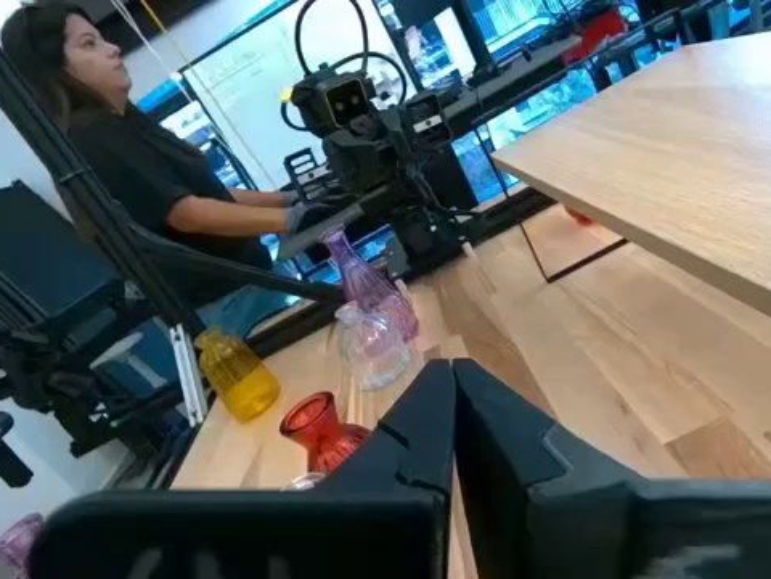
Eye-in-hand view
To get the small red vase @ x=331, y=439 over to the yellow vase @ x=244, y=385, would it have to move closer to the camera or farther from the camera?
farther

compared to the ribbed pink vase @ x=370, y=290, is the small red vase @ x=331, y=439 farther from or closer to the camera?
closer

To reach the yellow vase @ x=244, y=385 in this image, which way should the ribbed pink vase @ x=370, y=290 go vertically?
down

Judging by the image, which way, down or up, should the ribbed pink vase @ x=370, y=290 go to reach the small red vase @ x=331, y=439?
down

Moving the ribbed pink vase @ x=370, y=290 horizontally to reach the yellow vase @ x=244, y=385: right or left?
left

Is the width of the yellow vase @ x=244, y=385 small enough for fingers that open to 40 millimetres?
No

